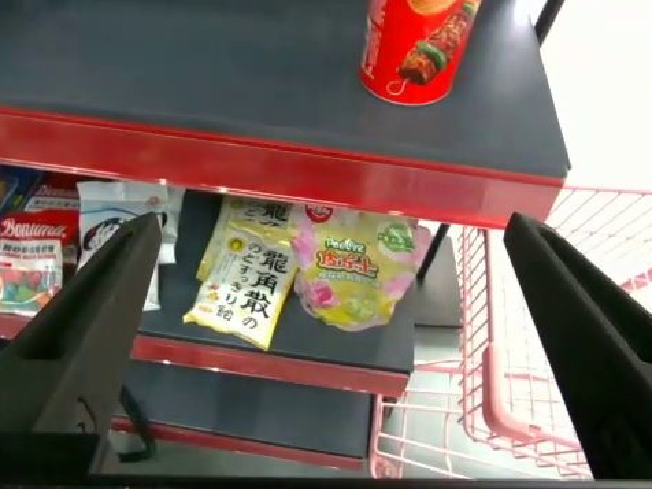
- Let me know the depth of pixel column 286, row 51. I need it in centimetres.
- Roughly 33.7 cm from the viewpoint.
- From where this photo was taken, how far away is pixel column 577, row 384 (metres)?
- Estimated at 0.096 m.
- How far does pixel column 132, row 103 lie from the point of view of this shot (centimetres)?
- I'd estimate 28.8 cm.
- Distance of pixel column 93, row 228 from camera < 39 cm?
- no
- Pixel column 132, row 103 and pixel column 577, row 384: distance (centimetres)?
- roughly 29.1 cm
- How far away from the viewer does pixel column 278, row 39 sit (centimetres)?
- 34.7 cm from the camera.
